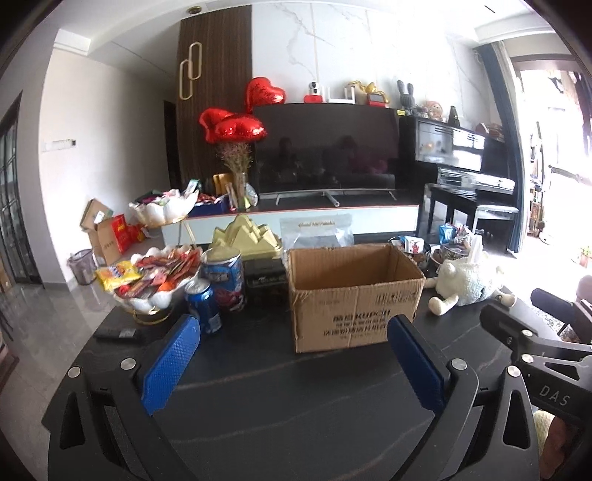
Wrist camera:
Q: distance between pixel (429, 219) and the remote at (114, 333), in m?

2.508 m

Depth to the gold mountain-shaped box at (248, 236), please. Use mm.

594 mm

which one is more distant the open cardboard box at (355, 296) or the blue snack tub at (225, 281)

the blue snack tub

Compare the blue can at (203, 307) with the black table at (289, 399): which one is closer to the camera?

the black table

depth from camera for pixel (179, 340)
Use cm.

9.2 cm

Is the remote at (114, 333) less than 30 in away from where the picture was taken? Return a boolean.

true

